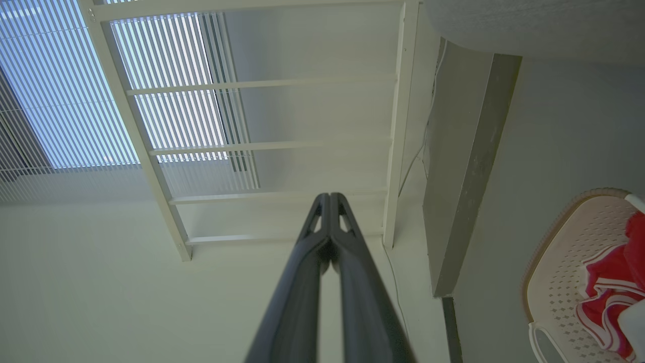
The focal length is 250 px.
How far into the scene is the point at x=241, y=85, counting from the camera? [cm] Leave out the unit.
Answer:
72.4
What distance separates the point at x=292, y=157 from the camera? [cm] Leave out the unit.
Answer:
107.4
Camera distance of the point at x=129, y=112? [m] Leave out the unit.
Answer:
0.726
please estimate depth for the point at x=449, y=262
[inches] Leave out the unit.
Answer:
33.9
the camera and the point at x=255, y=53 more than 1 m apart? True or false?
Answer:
False
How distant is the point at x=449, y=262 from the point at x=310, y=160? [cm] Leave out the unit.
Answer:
65.9
